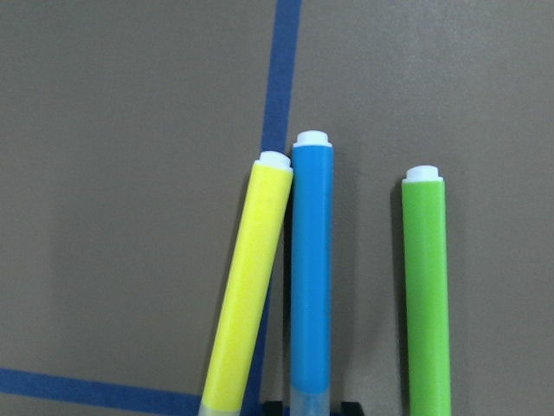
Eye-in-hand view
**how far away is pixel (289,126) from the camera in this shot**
15.7 cm

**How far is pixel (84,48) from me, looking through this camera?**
15.8 cm

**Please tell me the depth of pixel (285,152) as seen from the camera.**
15.7 cm

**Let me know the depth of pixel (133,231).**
15.7 cm

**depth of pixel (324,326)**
14.5 cm

